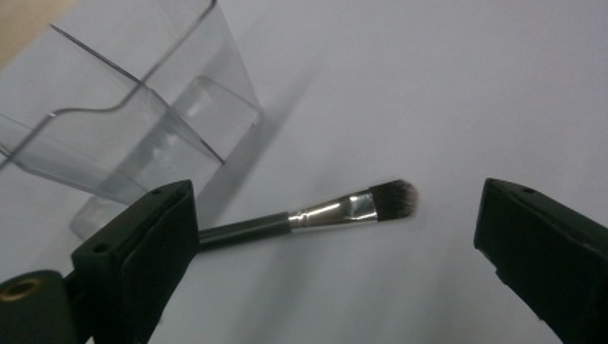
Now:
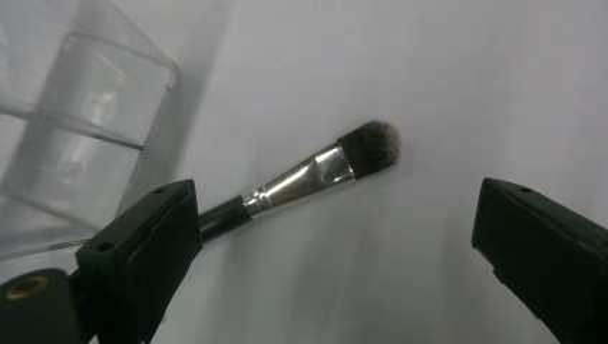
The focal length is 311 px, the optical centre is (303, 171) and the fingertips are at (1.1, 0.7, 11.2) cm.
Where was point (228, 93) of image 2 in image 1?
[295, 137]
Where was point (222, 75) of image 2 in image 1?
[294, 124]
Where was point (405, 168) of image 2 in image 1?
[418, 220]
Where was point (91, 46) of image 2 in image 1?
[209, 87]
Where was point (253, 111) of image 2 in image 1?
[310, 153]
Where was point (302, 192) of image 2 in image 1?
[335, 221]
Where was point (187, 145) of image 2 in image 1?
[255, 167]
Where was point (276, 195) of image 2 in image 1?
[314, 217]
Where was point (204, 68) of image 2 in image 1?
[282, 116]
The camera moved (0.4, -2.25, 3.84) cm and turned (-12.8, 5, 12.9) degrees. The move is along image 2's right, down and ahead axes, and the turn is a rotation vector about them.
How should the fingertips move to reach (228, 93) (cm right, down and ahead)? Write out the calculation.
Same point in image 1: (295, 137)
Lens distortion: small
Without the rotation = (295, 137) rotated by (12.8, -5, -12.9) degrees = (251, 70)
Parallax in x = 251 - 228 = 23 px
Pixels from centre = 251 - 303 = -52 px
Depth = (focal length * move right - pixels from centre * move ahead) / parallax = (311 * 0.4 - (-52) * 3.84) / 23 = (124.4 - (-199.68)) / 23 = 324.08 / 23 = 14.1 cm
Right of the camera = (x - centre x) * depth / focal length = (228 - 303) * 14.1 / 311 = -3.4 cm
Down from the camera = (y - centre y) * depth / focal length = (93 - 171) * 14.1 / 311 = -3.5 cm
From the fingertips = (right, down, depth) - fingertips = (-3.4, -3.5, 14.1) - (1.1, 0.7, 11.2) = (-4.5, -4.2, 2.9) cm
Would the fingertips close on that exact spot? no
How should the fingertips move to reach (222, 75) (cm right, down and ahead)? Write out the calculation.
Same point in image 1: (294, 124)
Lens distortion: small
Without the rotation = (294, 124) rotated by (12.8, -5, -12.9) degrees = (246, 56)
Parallax in x = 246 - 222 = 24 px
Pixels from centre = 246 - 303 = -57 px
Depth = (focal length * move right - pixels from centre * move ahead) / parallax = (311 * 0.4 - (-57) * 3.84) / 24 = (124.4 - (-218.88)) / 24 = 343.28 / 24 = 14.3 cm
Right of the camera = (x - centre x) * depth / focal length = (222 - 303) * 14.3 / 311 = -3.7 cm
Down from the camera = (y - centre y) * depth / focal length = (75 - 171) * 14.3 / 311 = -4.4 cm
From the fingertips = (right, down, depth) - fingertips = (-3.7, -4.4, 14.3) - (1.1, 0.7, 11.2) = (-4.8, -5.1, 3.1) cm
Would the fingertips close on that exact spot? no
